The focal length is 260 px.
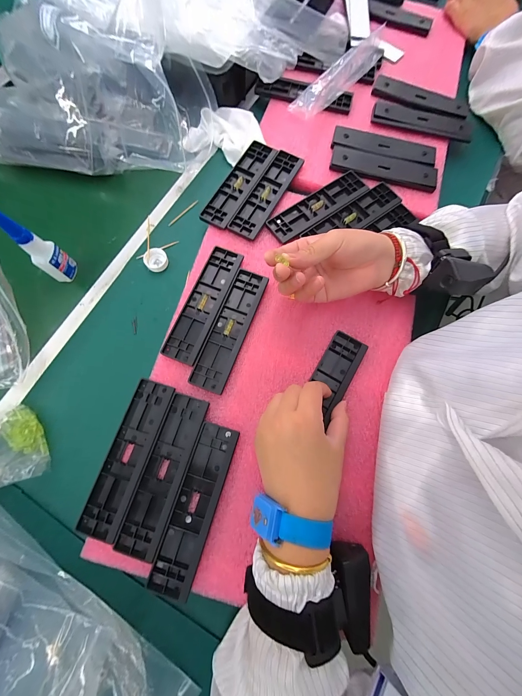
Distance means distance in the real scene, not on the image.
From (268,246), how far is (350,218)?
12.5 centimetres

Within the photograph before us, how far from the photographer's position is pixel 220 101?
1.341ft

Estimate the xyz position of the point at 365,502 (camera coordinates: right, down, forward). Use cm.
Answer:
(11.0, 16.3, 27.1)

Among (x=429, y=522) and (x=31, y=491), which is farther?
(x=31, y=491)

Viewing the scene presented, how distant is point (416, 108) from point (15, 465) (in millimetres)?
750

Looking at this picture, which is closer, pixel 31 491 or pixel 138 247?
pixel 31 491

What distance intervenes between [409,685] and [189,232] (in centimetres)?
48.5

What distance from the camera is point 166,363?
0.31m

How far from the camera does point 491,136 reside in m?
0.43

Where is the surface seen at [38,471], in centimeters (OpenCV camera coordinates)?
(-24.6, 13.7, 28.4)

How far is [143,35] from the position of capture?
36.1 cm

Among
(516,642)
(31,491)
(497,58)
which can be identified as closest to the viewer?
(516,642)

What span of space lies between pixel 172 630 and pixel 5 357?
0.36 m

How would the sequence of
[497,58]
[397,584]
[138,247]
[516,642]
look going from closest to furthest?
1. [516,642]
2. [397,584]
3. [138,247]
4. [497,58]

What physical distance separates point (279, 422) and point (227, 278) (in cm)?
19.7

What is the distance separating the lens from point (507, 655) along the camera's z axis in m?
0.14

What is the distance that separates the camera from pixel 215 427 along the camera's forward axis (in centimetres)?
28.6

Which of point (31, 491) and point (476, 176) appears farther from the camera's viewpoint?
point (476, 176)

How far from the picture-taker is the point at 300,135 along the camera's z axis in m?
0.40

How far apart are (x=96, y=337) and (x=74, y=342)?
0.088ft

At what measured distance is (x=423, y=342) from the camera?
0.920 feet

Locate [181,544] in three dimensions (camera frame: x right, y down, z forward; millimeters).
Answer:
(-79, 196, 255)

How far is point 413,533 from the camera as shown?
0.710 ft
